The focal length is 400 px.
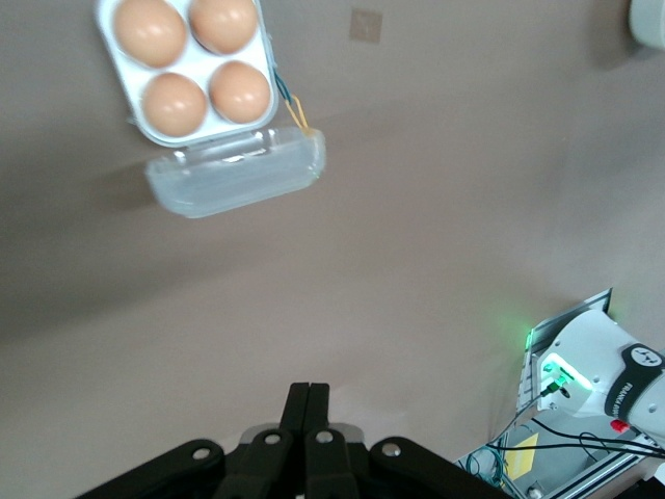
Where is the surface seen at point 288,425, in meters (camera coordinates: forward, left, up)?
(0.128, 0.015, -0.055)

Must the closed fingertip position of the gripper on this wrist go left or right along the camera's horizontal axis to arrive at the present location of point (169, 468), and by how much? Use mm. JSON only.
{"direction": "left", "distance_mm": 32}

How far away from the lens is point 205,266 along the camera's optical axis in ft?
1.231

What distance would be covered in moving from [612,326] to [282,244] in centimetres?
61.2

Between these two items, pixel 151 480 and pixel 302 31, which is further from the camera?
pixel 302 31

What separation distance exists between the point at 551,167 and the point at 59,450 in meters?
0.640

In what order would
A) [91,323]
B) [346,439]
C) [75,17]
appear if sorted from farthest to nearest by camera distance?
1. [91,323]
2. [75,17]
3. [346,439]

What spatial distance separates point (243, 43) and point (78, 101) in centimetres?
12.7

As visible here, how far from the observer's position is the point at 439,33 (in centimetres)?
37.1

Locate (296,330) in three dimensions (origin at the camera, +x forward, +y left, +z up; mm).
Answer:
(454, 44, -86)

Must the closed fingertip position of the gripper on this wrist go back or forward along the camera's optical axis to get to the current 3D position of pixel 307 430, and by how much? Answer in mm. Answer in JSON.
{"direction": "back", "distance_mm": 39}

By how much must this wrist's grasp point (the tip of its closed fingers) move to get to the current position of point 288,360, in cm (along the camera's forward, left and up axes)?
(30.5, 4.5, -6.1)

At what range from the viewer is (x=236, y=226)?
37.1 cm

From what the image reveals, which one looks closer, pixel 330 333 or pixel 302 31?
pixel 302 31

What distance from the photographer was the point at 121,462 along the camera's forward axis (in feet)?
1.421

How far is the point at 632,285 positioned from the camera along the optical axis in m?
0.748

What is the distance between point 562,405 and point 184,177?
2.511 ft

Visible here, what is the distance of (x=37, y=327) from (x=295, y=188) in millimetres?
266

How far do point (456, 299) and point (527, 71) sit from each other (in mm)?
289

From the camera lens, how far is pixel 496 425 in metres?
0.770

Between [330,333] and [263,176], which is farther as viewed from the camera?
[330,333]

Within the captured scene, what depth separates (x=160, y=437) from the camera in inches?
17.34

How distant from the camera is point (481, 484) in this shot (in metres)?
0.095

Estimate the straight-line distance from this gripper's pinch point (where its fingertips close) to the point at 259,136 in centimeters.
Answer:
20.0

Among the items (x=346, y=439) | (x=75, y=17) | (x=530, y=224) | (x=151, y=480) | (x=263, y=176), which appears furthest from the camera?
(x=530, y=224)

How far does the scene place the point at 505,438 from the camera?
0.841m

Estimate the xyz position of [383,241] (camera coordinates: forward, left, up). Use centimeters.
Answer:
(45.2, -5.4, 1.4)
